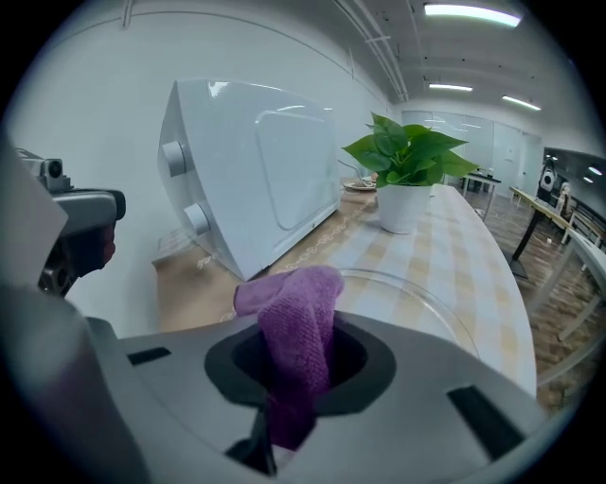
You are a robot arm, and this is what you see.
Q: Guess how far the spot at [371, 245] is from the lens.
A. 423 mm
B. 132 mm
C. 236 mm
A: C. 236 mm
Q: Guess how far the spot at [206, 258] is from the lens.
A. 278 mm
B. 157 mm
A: A. 278 mm
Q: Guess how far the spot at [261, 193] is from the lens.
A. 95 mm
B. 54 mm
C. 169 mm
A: C. 169 mm
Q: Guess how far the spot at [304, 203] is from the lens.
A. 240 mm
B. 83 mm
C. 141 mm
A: A. 240 mm
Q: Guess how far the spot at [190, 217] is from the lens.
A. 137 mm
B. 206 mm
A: A. 137 mm
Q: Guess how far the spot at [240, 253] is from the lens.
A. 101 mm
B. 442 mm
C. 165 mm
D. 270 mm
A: C. 165 mm
